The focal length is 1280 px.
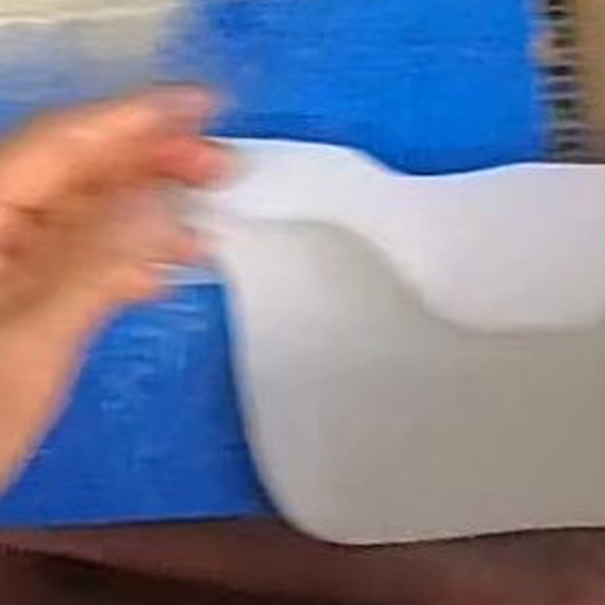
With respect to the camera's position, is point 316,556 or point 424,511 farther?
point 316,556

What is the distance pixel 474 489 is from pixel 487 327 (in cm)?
5.6

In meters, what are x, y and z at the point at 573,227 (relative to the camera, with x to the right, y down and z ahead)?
(0.092, -0.025, 0.435)

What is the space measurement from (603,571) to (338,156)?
192 millimetres

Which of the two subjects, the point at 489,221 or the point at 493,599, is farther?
the point at 493,599

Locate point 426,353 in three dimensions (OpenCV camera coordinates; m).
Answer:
(0.043, 0.017, 0.445)

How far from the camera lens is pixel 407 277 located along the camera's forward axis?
0.438 meters

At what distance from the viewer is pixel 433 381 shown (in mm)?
447

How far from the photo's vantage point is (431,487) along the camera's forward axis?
0.449m

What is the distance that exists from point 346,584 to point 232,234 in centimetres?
15.4

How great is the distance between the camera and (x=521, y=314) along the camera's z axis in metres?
0.443

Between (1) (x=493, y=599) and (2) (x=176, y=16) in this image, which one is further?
(1) (x=493, y=599)

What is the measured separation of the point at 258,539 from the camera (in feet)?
1.626

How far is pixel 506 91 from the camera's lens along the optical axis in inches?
17.63

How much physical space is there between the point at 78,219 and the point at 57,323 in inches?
1.29

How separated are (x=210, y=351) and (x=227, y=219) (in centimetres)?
4.9

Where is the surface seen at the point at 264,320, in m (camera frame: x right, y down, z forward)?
(-0.013, 0.006, 0.432)

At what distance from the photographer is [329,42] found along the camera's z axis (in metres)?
0.449

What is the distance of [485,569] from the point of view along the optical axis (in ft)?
1.637

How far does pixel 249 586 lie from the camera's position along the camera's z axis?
1.624ft

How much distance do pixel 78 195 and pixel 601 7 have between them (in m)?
0.217
